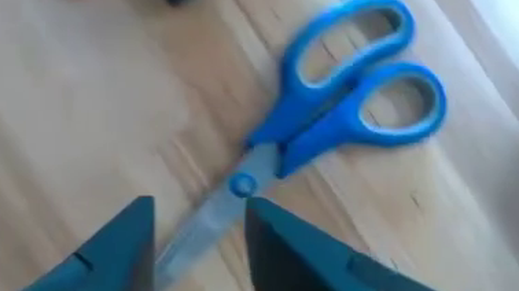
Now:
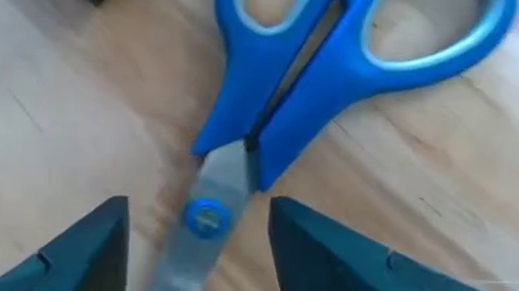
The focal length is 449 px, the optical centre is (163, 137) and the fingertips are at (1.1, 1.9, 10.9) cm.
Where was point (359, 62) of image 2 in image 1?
[354, 121]
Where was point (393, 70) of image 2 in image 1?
[370, 131]
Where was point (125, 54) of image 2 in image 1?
[182, 47]
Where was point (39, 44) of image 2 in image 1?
[128, 19]
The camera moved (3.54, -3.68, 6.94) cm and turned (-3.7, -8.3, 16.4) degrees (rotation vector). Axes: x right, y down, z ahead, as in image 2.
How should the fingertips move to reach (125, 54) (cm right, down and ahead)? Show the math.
Match in image 1: (182, 47)
Lens distortion: small
Without the rotation = (182, 47) rotated by (3.7, 8.3, -16.4) degrees = (217, 4)
Shift in x = 217 - 125 = 92 px
Pixels from centre = 217 - 163 = 54 px
Depth = (focal length * move right - pixels from centre * move ahead) / shift = (449 * 3.54 - 54 * 6.94) / 92 = (1589.46 - 374.76) / 92 = 1214.7 / 92 = 13.2 cm
Right of the camera = (x - centre x) * depth / focal length = (125 - 163) * 13.2 / 449 = -1.1 cm
Down from the camera = (y - centre y) * depth / focal length = (54 - 137) * 13.2 / 449 = -2.4 cm
Offset = (right, down, depth) - fingertips = (-1.1, -2.4, 13.2) - (1.1, 1.9, 10.9) = (-2.2, -4.3, 2.3) cm
Between the fingers? no
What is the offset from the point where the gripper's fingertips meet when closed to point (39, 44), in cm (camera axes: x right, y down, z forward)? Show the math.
Match in image 1: (128, 19)
Lens distortion: small
Without the rotation = (128, 19) rotated by (3.7, 8.3, -16.4) degrees = (156, -6)
Shift in x = 156 - 39 = 117 px
Pixels from centre = 156 - 163 = -7 px
Depth = (focal length * move right - pixels from centre * move ahead) / shift = (449 * 3.54 - (-7) * 6.94) / 117 = (1589.46 - (-48.58)) / 117 = 1638.04 / 117 = 14.0 cm
Right of the camera = (x - centre x) * depth / focal length = (39 - 163) * 14.0 / 449 = -3.9 cm
Down from the camera = (y - centre y) * depth / focal length = (44 - 137) * 14.0 / 449 = -2.9 cm
Offset = (right, down, depth) - fingertips = (-3.9, -2.9, 14.0) - (1.1, 1.9, 10.9) = (-5.0, -4.8, 3.1) cm
Between the fingers? no
